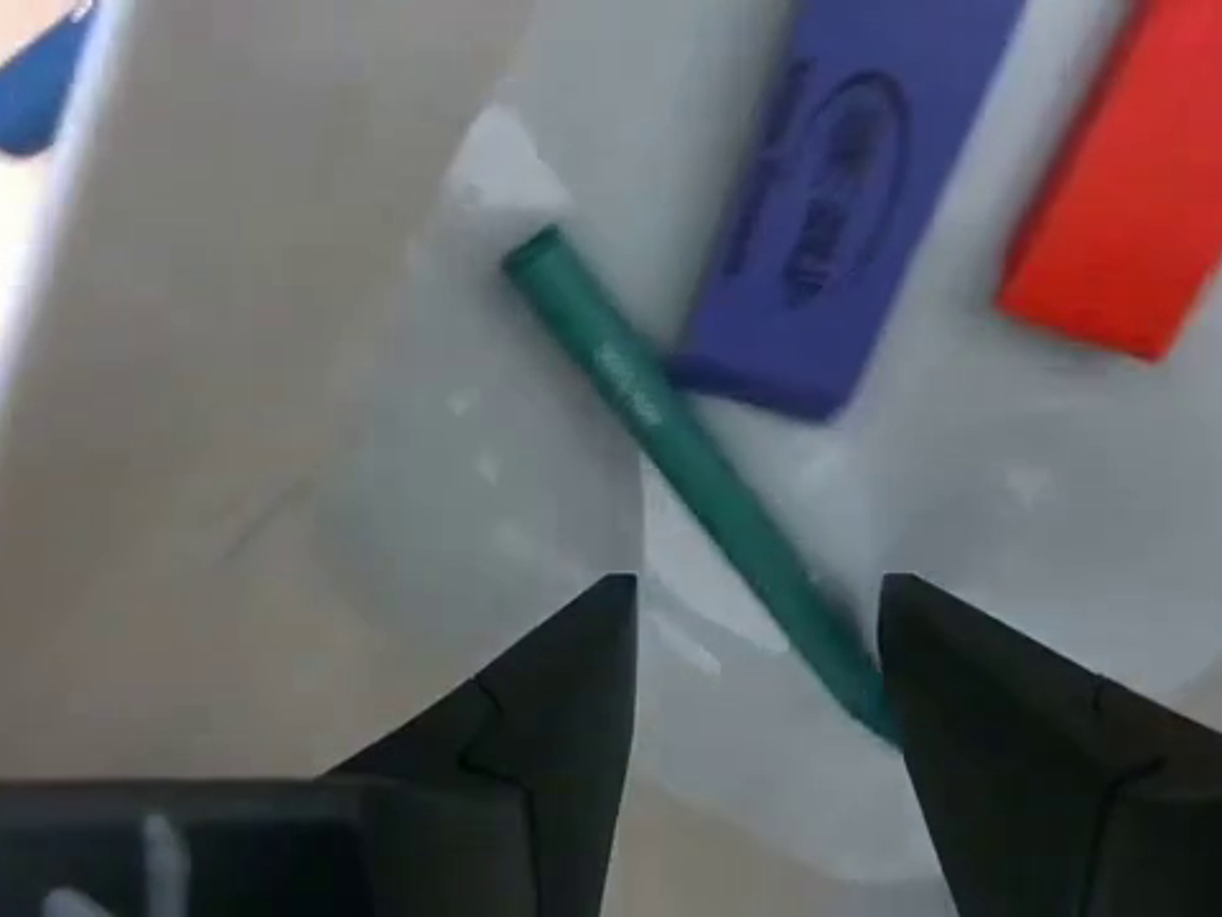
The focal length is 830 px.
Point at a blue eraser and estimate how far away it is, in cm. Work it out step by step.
Location: (854, 217)
Endpoints: (750, 153), (928, 223)
Apparent size = √((928 − 750)² + (223 − 153)²) = 191 px
True size ≈ 2.1 cm
Depth = focal length × true size / apparent size = 830 × 2.1 / 191 = 9.1 cm
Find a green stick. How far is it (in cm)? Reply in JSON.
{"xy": [688, 472], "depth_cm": 10.6}
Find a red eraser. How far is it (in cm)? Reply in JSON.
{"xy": [1172, 166], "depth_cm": 8.8}
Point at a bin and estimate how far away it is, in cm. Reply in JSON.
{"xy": [268, 485], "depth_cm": 11.4}
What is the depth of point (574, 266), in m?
0.097
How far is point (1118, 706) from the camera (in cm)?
6.9
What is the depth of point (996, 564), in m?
0.114
